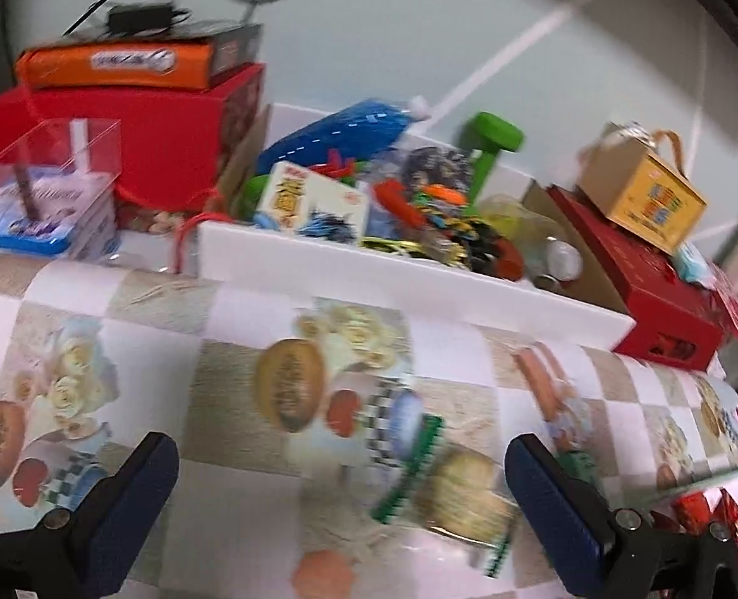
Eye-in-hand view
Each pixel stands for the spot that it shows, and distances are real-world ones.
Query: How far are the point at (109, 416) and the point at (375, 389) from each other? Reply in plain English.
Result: Straight-line distance, the point at (109, 416) to the point at (375, 389): 148 mm.
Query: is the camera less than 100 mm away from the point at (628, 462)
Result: No.
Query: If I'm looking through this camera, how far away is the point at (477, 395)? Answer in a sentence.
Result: The range from the camera to the point at (477, 395) is 239 mm.
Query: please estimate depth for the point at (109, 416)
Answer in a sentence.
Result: The camera is separated from the point at (109, 416) by 160 mm.
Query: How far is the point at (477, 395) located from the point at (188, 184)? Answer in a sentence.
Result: The point at (477, 395) and the point at (188, 184) are 308 mm apart.
